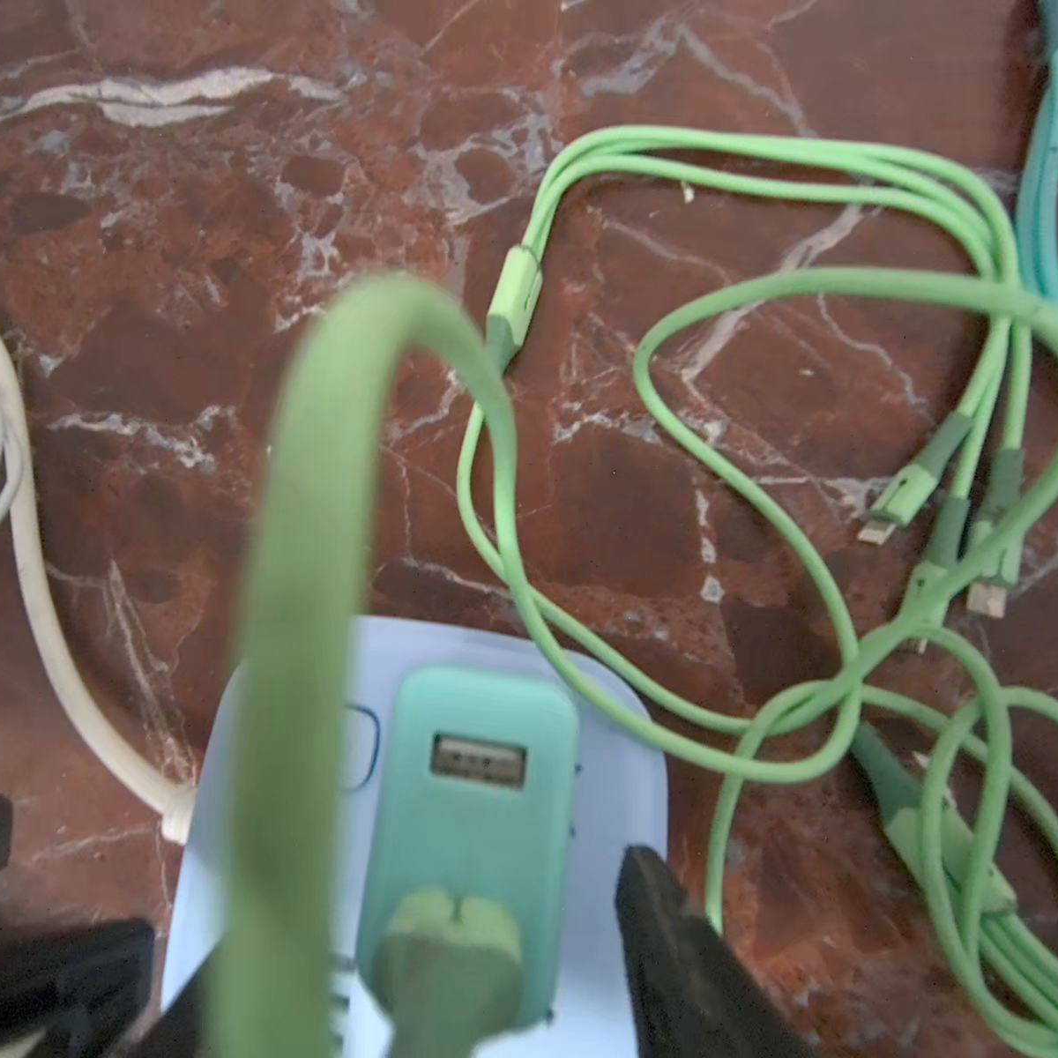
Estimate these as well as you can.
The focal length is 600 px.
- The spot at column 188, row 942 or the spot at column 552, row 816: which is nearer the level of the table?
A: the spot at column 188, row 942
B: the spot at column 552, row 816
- A
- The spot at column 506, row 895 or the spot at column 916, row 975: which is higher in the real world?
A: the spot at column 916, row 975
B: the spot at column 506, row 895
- B
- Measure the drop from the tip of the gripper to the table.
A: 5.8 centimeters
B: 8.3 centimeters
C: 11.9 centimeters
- A
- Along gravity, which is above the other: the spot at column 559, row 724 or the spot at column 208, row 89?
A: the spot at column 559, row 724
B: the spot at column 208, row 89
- A
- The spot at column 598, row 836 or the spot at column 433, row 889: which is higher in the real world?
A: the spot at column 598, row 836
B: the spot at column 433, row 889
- B
